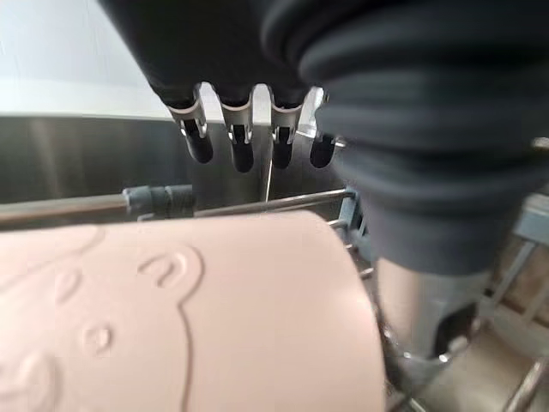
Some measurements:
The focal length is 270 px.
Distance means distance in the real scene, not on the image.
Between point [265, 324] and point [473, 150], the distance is 2.2 inches.
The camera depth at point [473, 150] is 1.9 inches.
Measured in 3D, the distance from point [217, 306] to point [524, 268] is 7.6 inches.
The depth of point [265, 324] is 2.5 inches.
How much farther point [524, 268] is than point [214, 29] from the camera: 3.7 inches.
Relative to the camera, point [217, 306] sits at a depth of 2.6 inches.
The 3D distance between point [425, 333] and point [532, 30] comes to 2.6 inches.
